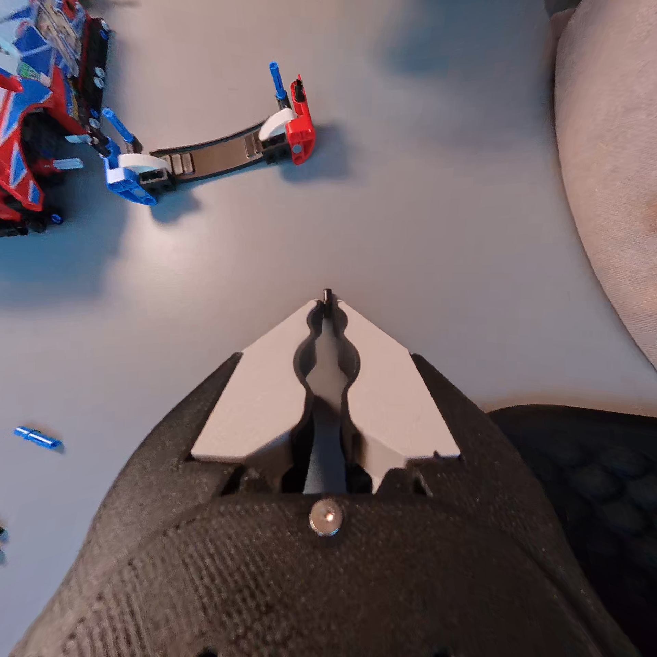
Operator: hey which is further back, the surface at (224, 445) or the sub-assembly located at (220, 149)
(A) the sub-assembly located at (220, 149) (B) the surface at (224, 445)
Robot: A
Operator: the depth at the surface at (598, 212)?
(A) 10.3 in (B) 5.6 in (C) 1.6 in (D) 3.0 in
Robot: B
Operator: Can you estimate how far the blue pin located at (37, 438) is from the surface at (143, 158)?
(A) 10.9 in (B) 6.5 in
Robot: B
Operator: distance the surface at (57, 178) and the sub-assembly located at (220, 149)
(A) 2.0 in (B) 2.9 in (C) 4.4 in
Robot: C
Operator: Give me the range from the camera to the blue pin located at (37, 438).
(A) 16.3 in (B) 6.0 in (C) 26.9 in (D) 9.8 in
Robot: B
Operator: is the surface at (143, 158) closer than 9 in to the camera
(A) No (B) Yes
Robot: B
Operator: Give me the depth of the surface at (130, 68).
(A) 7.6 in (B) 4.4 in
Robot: A
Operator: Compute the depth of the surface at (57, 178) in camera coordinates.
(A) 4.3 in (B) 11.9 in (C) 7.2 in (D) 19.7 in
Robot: C
